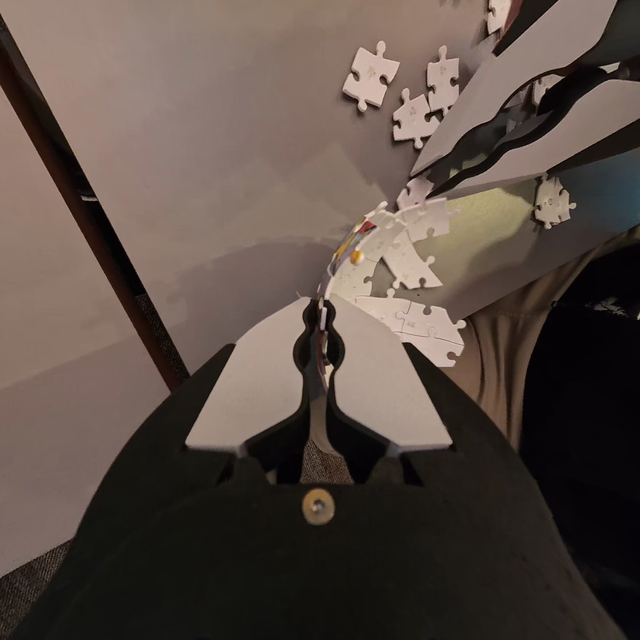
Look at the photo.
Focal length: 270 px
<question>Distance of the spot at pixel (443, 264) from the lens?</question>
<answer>approx. 8.3 inches</answer>
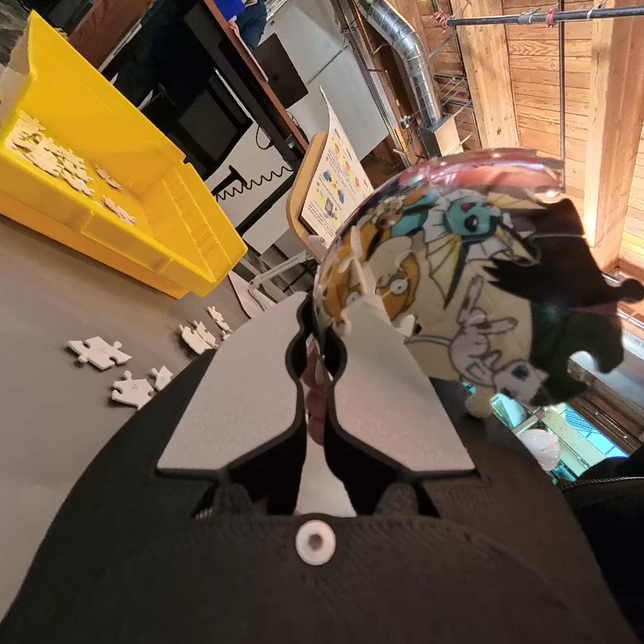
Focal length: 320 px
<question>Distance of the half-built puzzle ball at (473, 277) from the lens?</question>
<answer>approx. 2.9 inches</answer>
